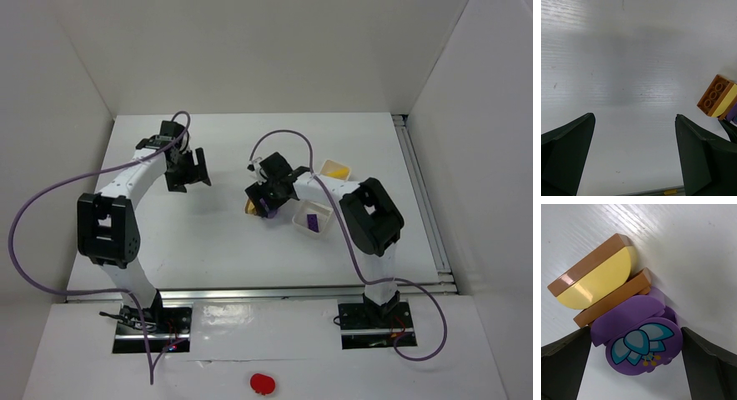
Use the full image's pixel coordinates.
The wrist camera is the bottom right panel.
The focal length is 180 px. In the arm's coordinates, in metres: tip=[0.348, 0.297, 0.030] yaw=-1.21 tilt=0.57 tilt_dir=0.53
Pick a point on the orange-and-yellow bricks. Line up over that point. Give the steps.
Orange-and-yellow bricks: at (597, 277)
Where the gripper would land: (635, 330)
Error right in the picture ≈ -0.022 m
Error up in the picture ≈ 0.047 m
Picture right, in the arm's axes = (cos(yaw), sin(yaw)) = (cos(-1.21), sin(-1.21)) = (0.353, -0.936)
Picture up, in the arm's axes = (-sin(yaw), cos(yaw)) = (0.936, 0.353)
Move = error right · picture right + error up · picture up = -0.022 · (0.353, -0.936) + 0.047 · (0.936, 0.353) = (0.036, 0.037) m
Goal = tip + move = (0.348, 0.297) + (0.036, 0.037) = (0.384, 0.334) m
Distance to move = √(0.036² + 0.037²) = 0.052 m
Lined up already (within 0.02 m)? 0.052 ≥ 0.02, so no
